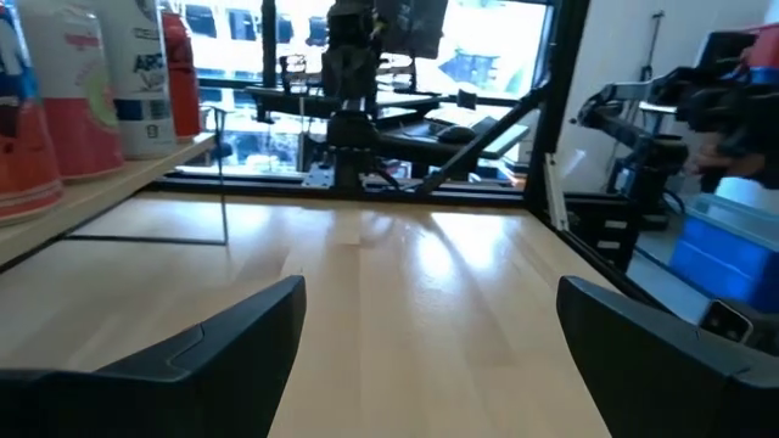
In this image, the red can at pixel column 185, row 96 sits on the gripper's left.
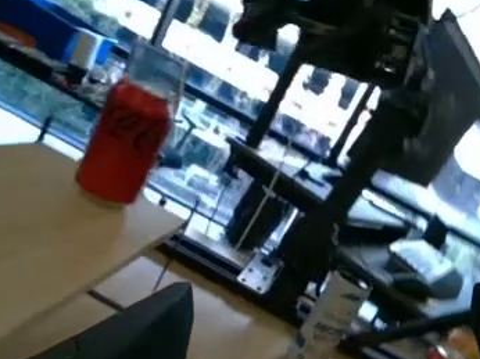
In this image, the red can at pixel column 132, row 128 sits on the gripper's left.
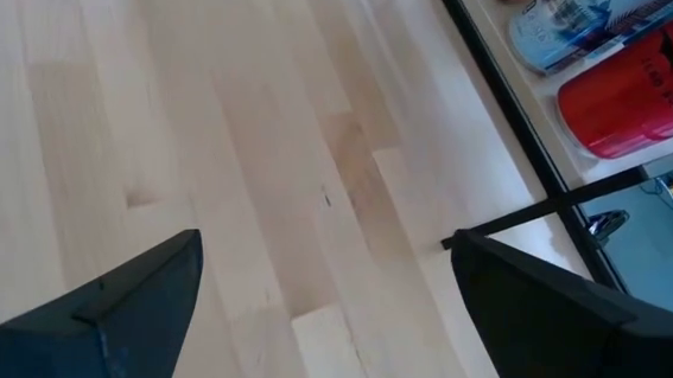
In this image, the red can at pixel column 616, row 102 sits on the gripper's right.
